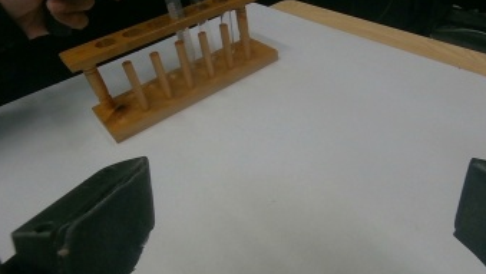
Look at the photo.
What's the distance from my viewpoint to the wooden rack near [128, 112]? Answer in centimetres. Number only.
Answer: 35.5
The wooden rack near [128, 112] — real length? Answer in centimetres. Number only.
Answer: 20.1
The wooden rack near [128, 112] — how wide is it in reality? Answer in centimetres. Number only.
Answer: 10.1
